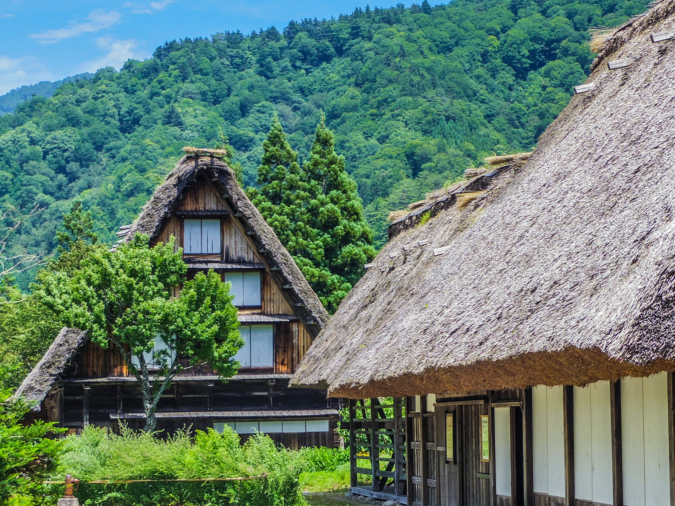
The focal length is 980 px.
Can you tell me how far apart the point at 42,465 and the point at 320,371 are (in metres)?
6.71

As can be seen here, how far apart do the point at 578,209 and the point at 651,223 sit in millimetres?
2324

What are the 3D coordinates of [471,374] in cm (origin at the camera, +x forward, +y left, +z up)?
(1064, -145, -132)

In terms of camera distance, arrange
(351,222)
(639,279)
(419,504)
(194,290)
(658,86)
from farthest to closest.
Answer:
(351,222)
(194,290)
(419,504)
(658,86)
(639,279)

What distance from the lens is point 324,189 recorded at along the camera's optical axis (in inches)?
1801

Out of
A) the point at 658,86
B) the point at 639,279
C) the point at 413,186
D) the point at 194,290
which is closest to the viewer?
the point at 639,279

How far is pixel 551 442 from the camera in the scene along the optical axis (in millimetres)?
12126

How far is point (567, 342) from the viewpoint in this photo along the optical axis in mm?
8140

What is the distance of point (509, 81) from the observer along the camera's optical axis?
65989mm

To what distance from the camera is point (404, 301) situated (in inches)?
624

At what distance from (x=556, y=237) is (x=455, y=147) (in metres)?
49.4

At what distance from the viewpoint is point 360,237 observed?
147 feet

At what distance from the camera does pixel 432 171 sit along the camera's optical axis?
5697 centimetres

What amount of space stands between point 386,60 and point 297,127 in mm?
8005

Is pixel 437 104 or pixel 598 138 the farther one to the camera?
pixel 437 104

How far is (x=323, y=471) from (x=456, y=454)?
13.1 m

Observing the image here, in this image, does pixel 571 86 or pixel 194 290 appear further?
pixel 571 86

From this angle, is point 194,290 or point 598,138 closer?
point 598,138

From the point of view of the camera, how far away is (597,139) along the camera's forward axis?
12508 millimetres

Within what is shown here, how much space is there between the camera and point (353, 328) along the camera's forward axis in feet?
62.3

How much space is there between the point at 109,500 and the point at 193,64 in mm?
58578

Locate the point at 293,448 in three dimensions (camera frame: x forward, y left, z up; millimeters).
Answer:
(30133, 1353, -5977)

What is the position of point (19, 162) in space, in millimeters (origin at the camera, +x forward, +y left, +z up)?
(64960, 20908, 5973)
